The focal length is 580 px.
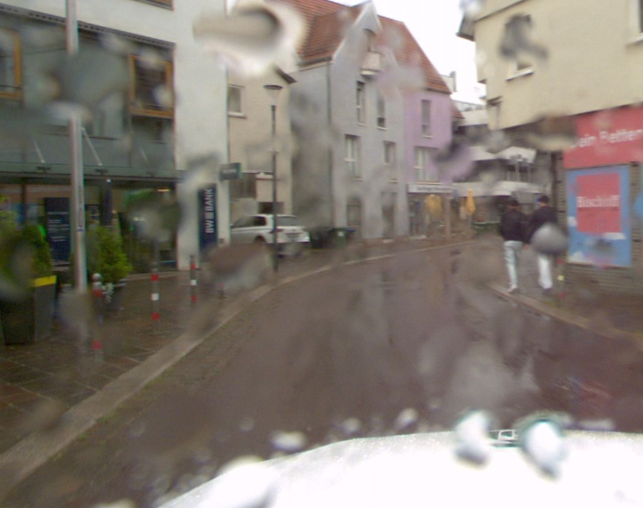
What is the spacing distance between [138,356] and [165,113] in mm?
11743

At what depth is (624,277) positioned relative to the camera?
9232 millimetres

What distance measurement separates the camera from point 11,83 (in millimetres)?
15296

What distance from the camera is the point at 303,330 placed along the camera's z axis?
8269mm

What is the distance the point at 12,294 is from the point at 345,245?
2111cm

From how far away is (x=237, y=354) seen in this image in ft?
23.1

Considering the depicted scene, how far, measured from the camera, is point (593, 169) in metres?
9.68

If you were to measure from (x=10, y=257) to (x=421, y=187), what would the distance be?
95.2ft

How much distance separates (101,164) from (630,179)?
1281cm

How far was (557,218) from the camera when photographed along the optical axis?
34.1ft

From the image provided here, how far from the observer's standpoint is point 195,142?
17.9 metres

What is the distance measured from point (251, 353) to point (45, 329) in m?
2.69

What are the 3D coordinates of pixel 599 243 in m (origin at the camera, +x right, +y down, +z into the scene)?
(5.02, -0.14, 9.66)

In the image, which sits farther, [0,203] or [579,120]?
[579,120]

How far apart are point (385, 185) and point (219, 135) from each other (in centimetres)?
1528

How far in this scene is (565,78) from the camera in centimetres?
999

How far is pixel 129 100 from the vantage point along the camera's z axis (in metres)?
16.8

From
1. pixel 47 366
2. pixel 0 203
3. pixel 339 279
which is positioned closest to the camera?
pixel 0 203

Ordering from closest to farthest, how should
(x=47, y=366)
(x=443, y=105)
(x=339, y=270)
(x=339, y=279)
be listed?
(x=47, y=366) < (x=339, y=279) < (x=339, y=270) < (x=443, y=105)

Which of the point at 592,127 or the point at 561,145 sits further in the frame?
the point at 561,145

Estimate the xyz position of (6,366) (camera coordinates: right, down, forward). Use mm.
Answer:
(-3001, 1096, 7326)

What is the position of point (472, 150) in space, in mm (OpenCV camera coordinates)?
(14707, -10039, 54920)

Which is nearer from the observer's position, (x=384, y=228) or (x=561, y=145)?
(x=561, y=145)
